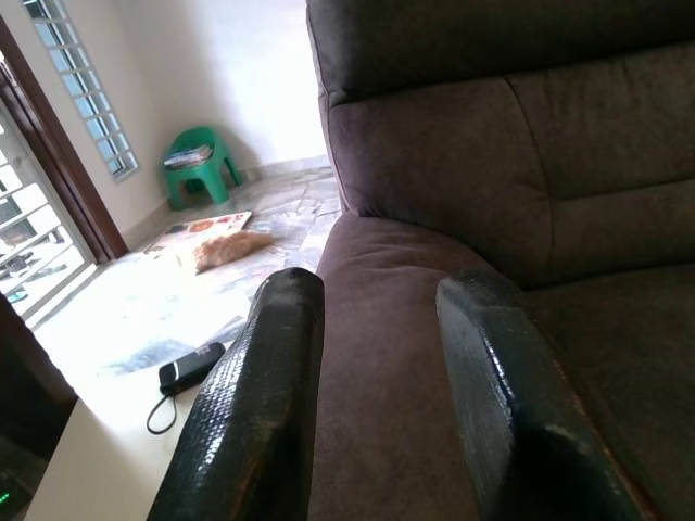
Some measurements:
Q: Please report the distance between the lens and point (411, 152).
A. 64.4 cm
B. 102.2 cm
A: A. 64.4 cm
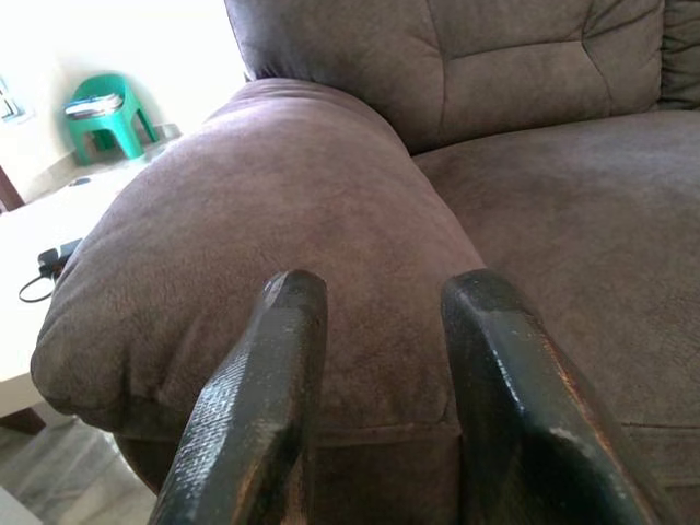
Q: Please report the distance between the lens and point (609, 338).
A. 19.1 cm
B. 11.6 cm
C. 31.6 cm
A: C. 31.6 cm
